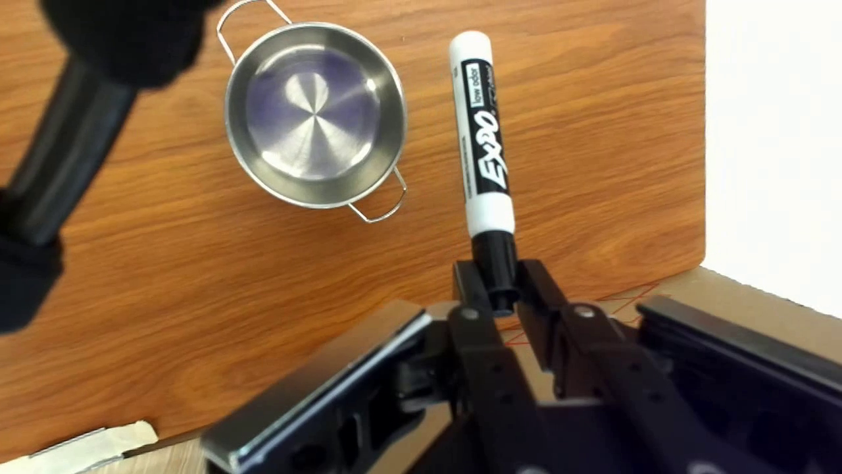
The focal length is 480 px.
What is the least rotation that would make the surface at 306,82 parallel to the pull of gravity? Roughly 63°.
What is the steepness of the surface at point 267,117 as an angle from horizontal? Roughly 39°.
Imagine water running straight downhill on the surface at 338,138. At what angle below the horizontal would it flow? Roughly 3°.
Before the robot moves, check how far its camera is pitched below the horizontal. Roughly 69°.
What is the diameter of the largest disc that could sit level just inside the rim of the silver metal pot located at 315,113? Roughly 92 millimeters.
